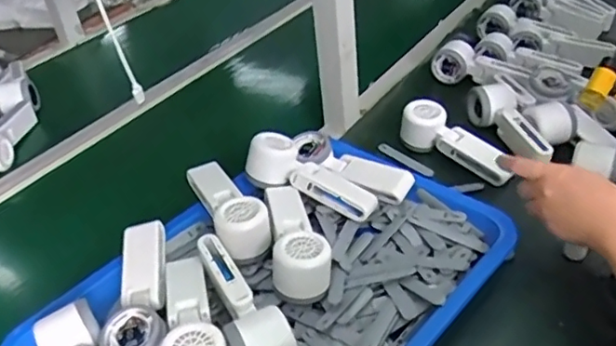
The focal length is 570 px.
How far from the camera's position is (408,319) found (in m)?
0.552

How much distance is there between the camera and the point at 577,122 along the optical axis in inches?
30.07

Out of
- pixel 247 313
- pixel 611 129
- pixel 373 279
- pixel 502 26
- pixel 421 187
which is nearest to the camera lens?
pixel 247 313

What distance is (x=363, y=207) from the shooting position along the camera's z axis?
656 mm

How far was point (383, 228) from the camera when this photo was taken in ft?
2.211

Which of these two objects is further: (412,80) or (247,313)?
(412,80)

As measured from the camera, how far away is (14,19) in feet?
4.485

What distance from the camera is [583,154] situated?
2.334ft

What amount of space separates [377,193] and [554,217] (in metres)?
0.206

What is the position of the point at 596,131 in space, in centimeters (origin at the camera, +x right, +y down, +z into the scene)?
(38.7, -5.5, 76.4)

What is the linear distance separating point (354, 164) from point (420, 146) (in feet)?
0.410

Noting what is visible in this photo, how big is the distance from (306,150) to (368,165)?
8.7 centimetres

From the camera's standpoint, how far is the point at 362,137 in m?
0.853

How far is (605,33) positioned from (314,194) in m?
0.691

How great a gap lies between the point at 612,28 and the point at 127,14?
3.577 ft

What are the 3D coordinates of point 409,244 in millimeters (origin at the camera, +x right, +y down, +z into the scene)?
(115, 81, 646)

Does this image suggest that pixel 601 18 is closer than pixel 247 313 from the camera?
No

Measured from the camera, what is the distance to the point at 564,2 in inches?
42.30

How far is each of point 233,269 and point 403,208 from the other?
0.725 feet

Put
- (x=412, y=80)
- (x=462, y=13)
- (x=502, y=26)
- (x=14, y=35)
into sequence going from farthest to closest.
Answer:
(x=14, y=35) > (x=462, y=13) > (x=502, y=26) > (x=412, y=80)

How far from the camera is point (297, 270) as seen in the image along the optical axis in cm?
55.3

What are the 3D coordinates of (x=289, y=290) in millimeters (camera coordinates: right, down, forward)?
(-18, 116, 563)

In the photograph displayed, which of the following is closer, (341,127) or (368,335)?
(368,335)
